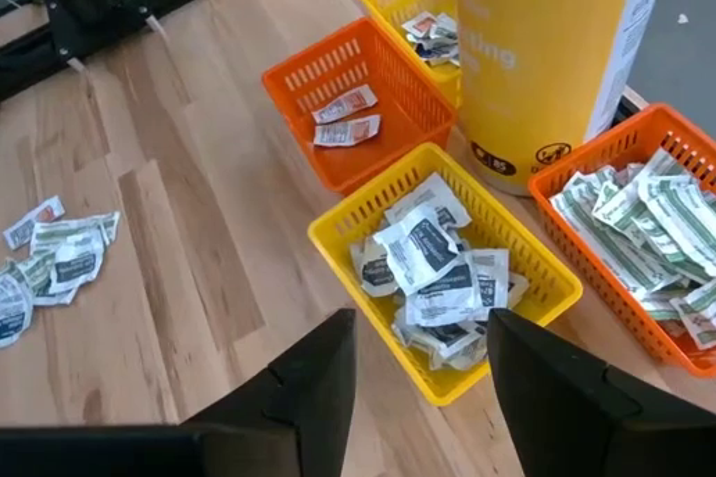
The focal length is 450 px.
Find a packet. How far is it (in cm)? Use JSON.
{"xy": [357, 100], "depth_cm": 43.0}
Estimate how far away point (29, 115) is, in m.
0.533
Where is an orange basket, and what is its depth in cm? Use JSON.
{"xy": [659, 128], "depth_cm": 30.8}
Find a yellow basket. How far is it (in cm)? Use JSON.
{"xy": [347, 222], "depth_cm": 33.2}
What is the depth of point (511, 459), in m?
0.283
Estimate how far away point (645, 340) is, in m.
0.281
